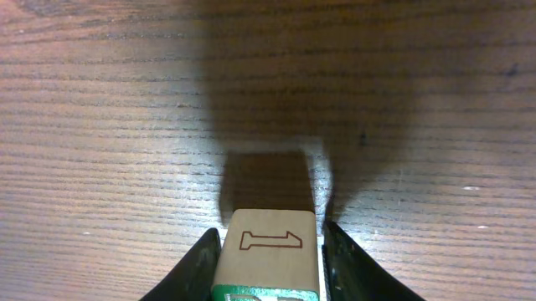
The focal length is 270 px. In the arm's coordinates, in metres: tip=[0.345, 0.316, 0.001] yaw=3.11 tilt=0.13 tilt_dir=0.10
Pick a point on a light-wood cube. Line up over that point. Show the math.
Light-wood cube: pixel (266, 271)
Where the gripper would land: (267, 231)
Offset right in the picture ≈ 0.003 m
Offset up in the picture ≈ 0.008 m, ignoring height (the point only appears below the landing spot because of the viewpoint)
Picture right, in the arm's axes = (cos(yaw), sin(yaw)) = (cos(3.11), sin(3.11)) = (-1.000, 0.032)
Picture up, in the arm's axes = (-sin(yaw), cos(yaw)) = (-0.032, -1.000)
Move = offset right × picture right + offset up × picture up = 0.003 × (-1.000, 0.032) + 0.008 × (-0.032, -1.000) = (-0.003, -0.008) m
Goal = tip + move = (0.345, 0.316) + (-0.003, -0.008) = (0.342, 0.308) m
Length of the move = √((-0.003)² + (-0.008)²) = 0.009 m
Lined up before the move (within 0.02 m)? 0.009 < 0.02, so yes
